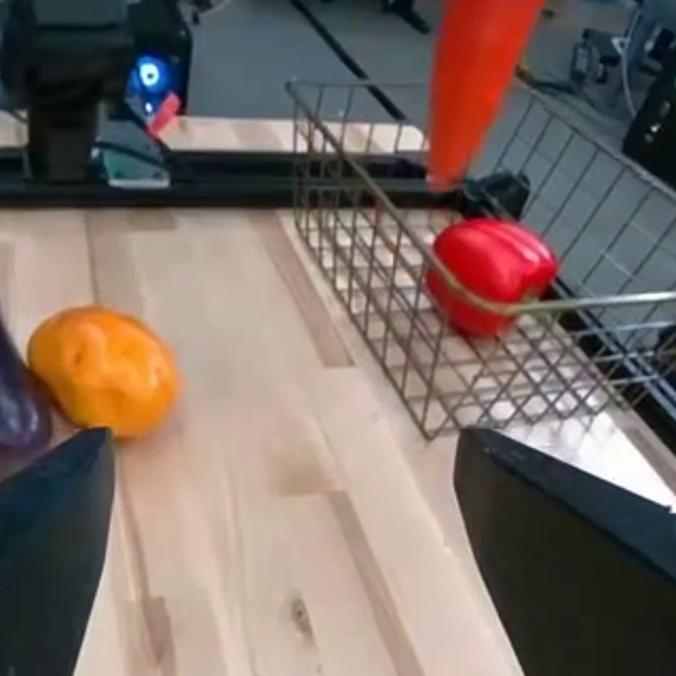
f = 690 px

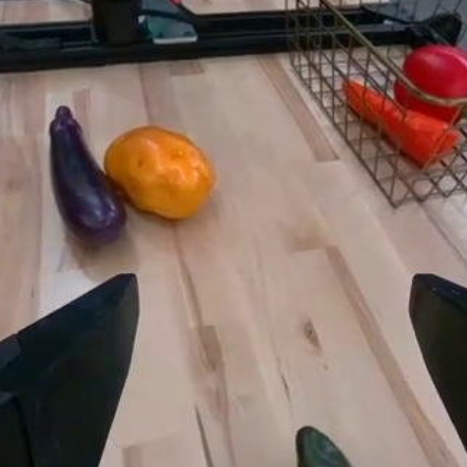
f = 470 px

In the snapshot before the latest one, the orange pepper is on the left.
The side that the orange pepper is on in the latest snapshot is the right.
